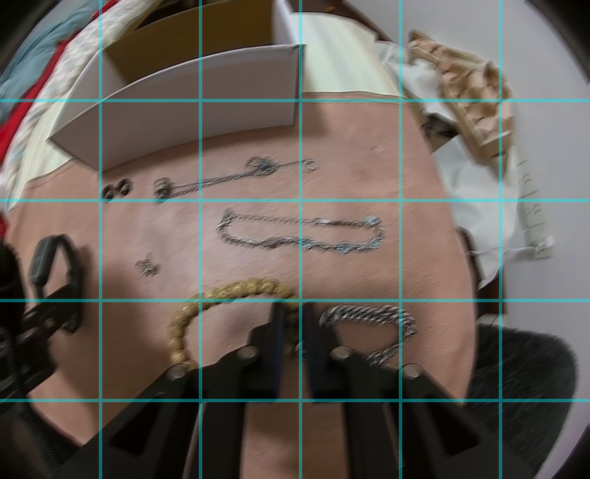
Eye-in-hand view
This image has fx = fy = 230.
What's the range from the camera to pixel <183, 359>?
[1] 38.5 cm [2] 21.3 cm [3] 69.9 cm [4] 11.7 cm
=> 4
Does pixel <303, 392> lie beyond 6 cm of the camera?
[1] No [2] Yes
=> 2
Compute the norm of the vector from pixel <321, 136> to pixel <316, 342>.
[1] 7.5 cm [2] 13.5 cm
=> 2
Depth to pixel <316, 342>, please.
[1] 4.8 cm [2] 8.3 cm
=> 2
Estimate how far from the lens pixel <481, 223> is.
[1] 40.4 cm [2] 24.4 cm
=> 1
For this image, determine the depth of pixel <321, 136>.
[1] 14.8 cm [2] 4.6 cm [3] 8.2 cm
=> 1
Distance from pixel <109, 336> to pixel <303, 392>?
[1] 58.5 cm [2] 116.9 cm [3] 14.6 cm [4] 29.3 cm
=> 3
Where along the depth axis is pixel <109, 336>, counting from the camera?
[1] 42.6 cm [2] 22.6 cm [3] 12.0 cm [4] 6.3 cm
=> 3
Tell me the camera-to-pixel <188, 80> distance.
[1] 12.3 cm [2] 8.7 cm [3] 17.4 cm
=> 2
